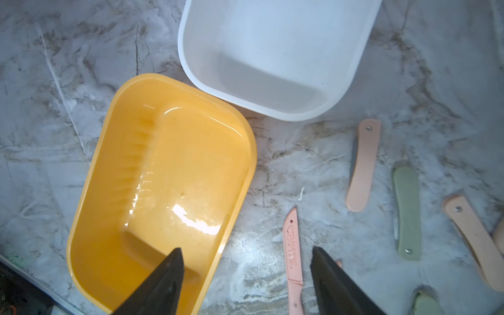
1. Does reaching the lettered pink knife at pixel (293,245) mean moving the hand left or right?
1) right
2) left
1
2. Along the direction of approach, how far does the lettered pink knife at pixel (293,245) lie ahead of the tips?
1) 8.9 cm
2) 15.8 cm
1
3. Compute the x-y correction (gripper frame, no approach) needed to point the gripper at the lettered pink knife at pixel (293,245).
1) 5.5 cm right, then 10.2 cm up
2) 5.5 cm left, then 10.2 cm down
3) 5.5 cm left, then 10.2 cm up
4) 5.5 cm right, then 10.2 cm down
4
